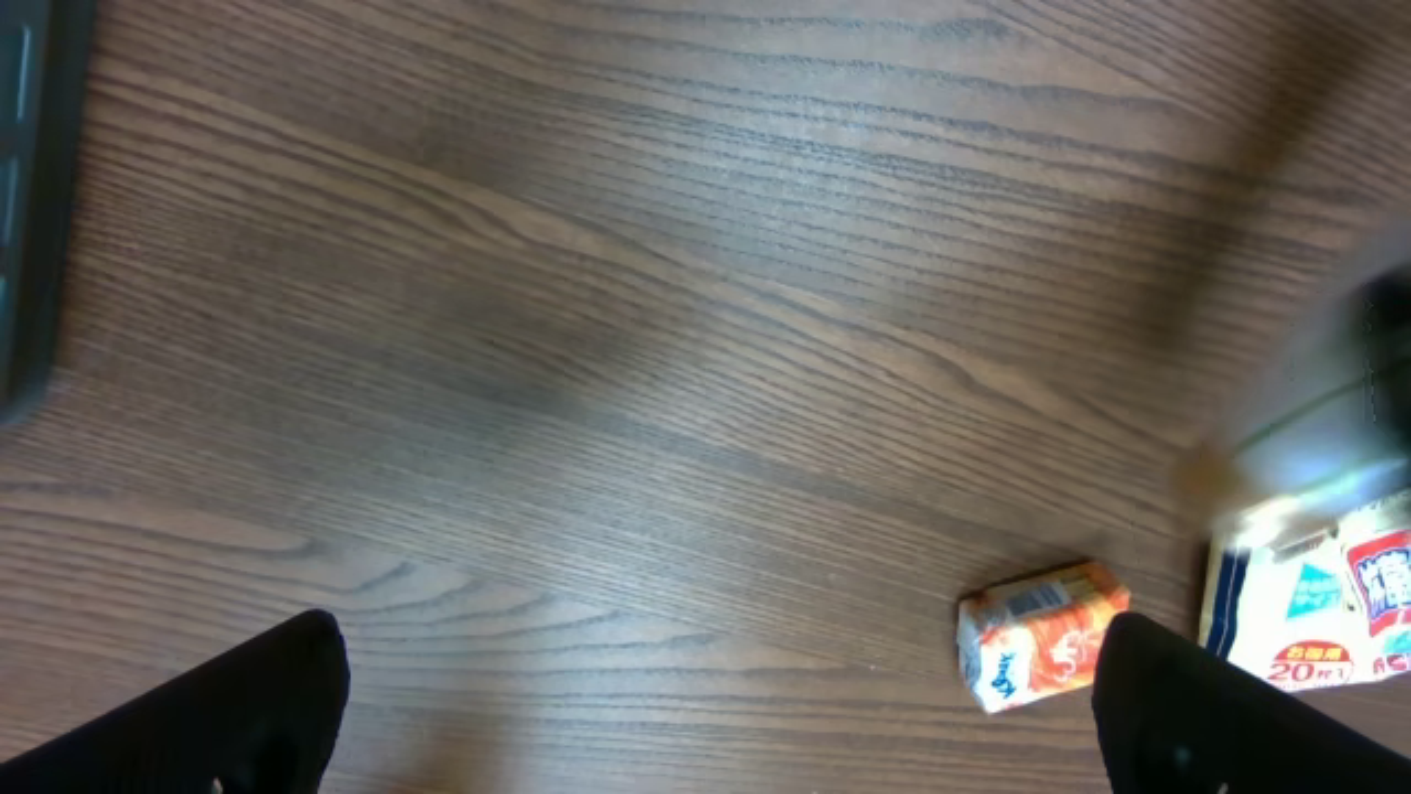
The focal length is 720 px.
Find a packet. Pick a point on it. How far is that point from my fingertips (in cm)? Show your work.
Where the fingertips would meet: pixel (700, 652), depth ≈ 9.5 cm
Packet: pixel (1030, 629), depth ≈ 32.2 cm
Forward = object depth - fingertip depth = 32.2 - 9.5 = 22.7 cm
Right of the fingertips ≈ 14.7 cm
Down from the fingertips ≈ 7.1 cm
Straight-line distance = sqrt(forward^2 + right^2 + down^2) = sqrt(22.7^2 + 14.7^2 + 7.1^2) = 28.0 cm
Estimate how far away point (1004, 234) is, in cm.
29.3
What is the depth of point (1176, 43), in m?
0.276
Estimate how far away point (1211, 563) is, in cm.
35.0
